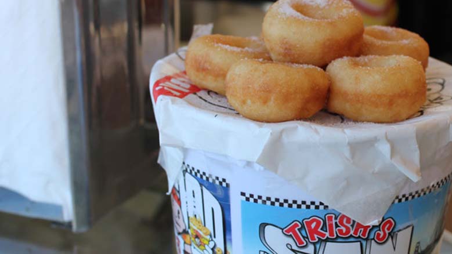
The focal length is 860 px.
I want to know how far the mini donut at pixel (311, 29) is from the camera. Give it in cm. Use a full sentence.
Measured from the camera, the mini donut at pixel (311, 29) is 43.0 centimetres away.
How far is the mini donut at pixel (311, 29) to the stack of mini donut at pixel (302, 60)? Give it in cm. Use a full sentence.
A straight line from the mini donut at pixel (311, 29) to the stack of mini donut at pixel (302, 60) would be 1.8 centimetres long.
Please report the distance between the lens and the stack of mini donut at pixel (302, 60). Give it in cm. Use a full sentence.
In this image, the depth of the stack of mini donut at pixel (302, 60) is roughly 43.9 centimetres.
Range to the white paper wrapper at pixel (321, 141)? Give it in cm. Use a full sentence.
From where the picture was taken, the white paper wrapper at pixel (321, 141) is about 39.0 centimetres away.
